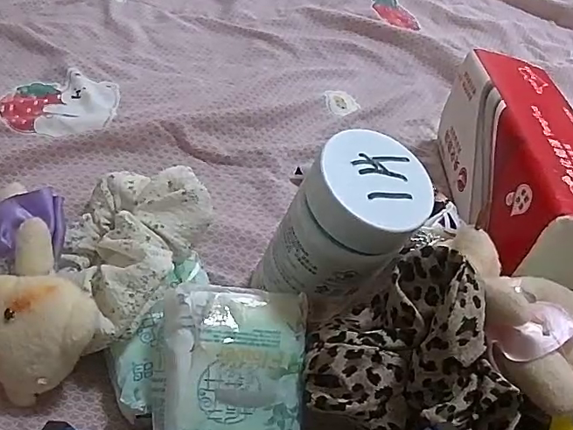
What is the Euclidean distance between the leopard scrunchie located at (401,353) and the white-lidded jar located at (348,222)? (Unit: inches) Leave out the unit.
2.1
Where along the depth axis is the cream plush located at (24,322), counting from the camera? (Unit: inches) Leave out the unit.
7.8
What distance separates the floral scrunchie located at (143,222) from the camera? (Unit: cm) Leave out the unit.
24.3
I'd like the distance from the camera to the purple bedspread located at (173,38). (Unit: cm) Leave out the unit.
44.8
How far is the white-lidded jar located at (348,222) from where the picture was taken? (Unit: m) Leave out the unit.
0.191
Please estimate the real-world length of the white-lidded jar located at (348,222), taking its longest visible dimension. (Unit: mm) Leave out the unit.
77
